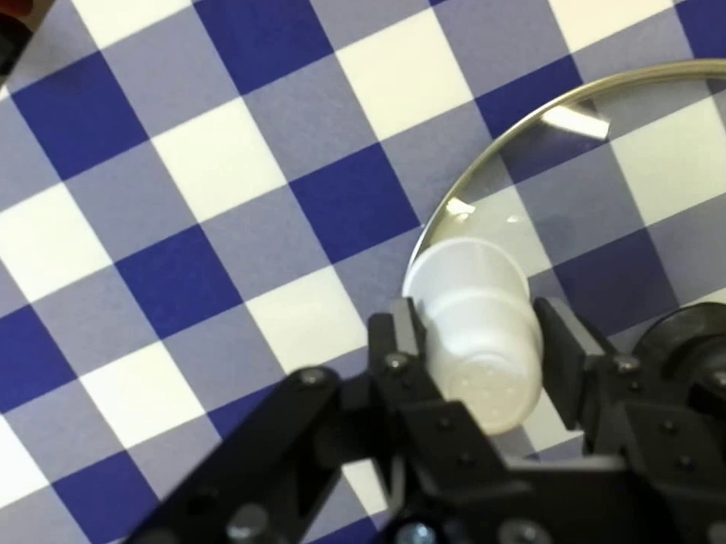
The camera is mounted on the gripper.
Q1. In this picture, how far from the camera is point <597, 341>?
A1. 5.6 in

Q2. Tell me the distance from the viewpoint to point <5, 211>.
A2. 10.2 in

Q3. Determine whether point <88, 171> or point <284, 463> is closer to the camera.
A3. point <284, 463>

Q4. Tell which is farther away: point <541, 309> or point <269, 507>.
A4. point <541, 309>

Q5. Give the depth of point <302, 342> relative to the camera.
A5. 10.4 in

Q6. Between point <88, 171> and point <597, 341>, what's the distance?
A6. 8.8 in

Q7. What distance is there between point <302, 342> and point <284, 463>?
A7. 6.6 in

